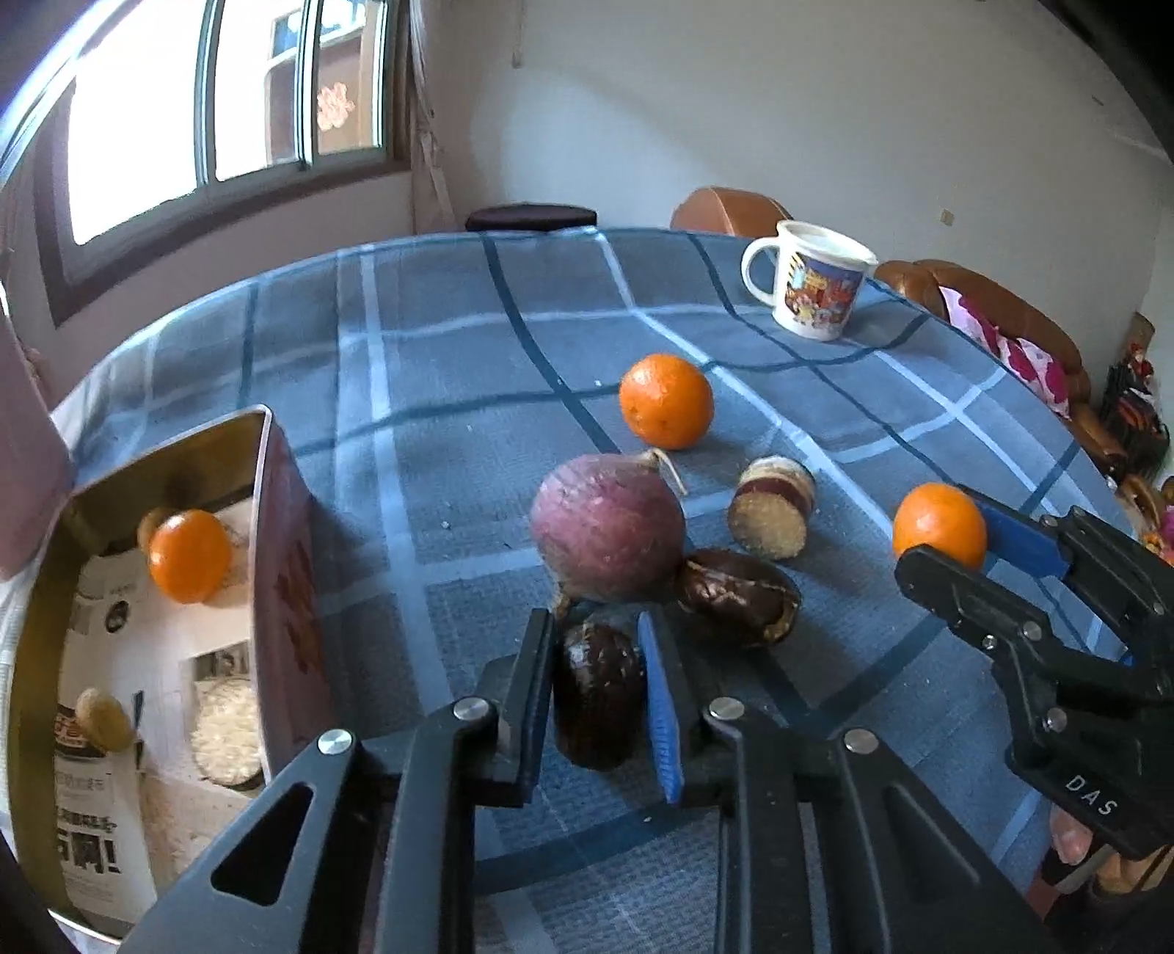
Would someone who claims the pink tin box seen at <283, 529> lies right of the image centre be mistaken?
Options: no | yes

yes

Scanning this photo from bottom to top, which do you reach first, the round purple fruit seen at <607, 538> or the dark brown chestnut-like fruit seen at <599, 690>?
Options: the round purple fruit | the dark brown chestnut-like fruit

the dark brown chestnut-like fruit

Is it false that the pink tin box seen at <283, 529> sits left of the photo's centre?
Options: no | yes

no

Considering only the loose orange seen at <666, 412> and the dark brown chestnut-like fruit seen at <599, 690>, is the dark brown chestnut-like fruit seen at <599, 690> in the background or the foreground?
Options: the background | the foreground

the foreground

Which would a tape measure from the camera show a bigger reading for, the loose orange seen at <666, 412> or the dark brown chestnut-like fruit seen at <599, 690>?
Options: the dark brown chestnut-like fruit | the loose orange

the loose orange

